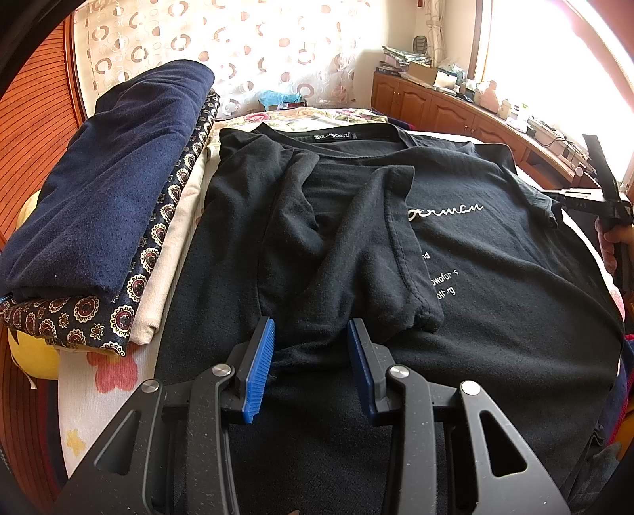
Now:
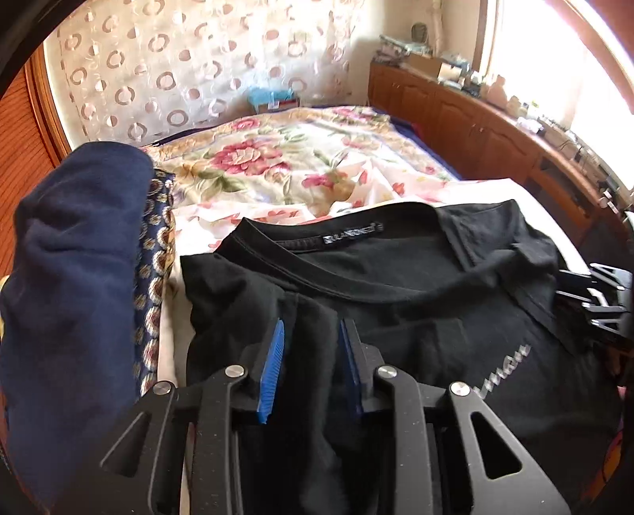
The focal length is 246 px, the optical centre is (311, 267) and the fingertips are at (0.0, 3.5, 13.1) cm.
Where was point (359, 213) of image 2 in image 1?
[340, 128]
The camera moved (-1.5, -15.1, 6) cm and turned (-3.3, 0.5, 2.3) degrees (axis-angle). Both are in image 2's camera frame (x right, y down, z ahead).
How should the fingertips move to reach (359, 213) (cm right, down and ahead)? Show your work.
Match in image 1: (340, 128)
Lens distortion: too large to triangulate
Estimated depth ≈ 21.3 cm
Right of the camera ≈ 4.3 cm
Down from the camera ≈ -4.8 cm
Offset = (right, down, depth) - fingertips = (4.3, -4.8, 21.3) - (0.0, 3.5, 13.1) = (4.3, -8.3, 8.2) cm
Would the fingertips close on that exact spot? no
